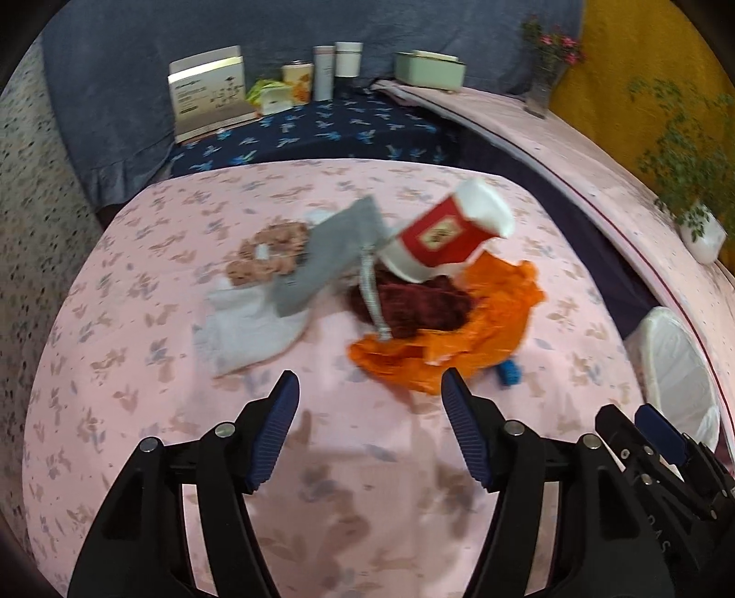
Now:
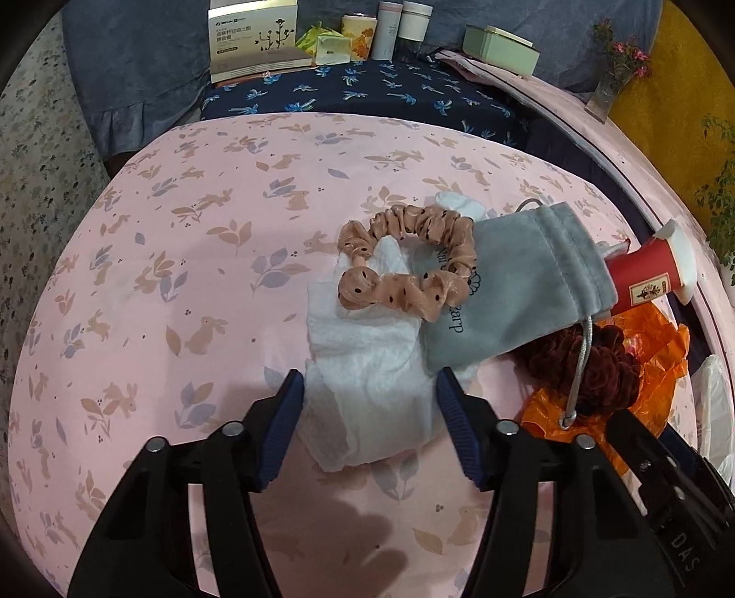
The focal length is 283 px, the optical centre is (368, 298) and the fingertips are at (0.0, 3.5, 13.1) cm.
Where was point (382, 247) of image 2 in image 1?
[258, 249]
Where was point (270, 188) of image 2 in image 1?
[209, 227]
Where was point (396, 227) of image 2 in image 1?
[268, 238]
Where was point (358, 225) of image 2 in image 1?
[248, 241]
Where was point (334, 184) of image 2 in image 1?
[246, 219]
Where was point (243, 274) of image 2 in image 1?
[189, 279]
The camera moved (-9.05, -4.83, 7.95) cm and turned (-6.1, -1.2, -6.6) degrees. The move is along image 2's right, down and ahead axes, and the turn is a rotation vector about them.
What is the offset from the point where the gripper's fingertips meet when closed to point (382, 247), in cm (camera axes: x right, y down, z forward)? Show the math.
In image 1: (258, 249)
Lens distortion: too large to triangulate
Depth by eye ≈ 14.2 cm
Right of the camera = (x − centre x) × depth ÷ focal length = (382 − 368) × 14.2 ÷ 283 = 0.7 cm
Down from the camera = (y − centre y) × depth ÷ focal length = (247 − 298) × 14.2 ÷ 283 = -2.6 cm
From the fingertips = (right, down, depth) − fingertips = (0.7, -2.6, 14.2) − (0.0, 3.5, 13.1) = (0.7, -6.1, 1.1) cm
Would closing now pinch that exact spot? no
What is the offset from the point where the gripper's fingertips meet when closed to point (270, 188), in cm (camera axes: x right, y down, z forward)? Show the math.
In image 1: (209, 227)
Lens distortion: too large to triangulate
Depth by eye ≈ 19.2 cm
Right of the camera ≈ -7.4 cm
Down from the camera ≈ -8.3 cm
From the fingertips = (right, down, depth) − fingertips = (-7.4, -8.3, 19.2) − (0.0, 3.5, 13.1) = (-7.4, -11.8, 6.1) cm
Would closing now pinch that exact spot? no
